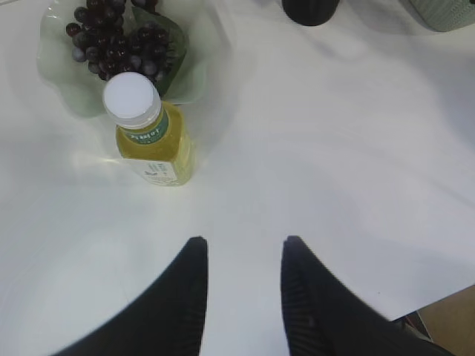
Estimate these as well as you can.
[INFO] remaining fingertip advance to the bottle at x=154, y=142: 207 millimeters
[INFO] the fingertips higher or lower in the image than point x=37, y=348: higher
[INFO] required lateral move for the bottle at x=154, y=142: left
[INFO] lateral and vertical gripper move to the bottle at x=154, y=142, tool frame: 78 millimeters left; 24 millimeters down
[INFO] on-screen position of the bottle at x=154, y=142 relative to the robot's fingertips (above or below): above
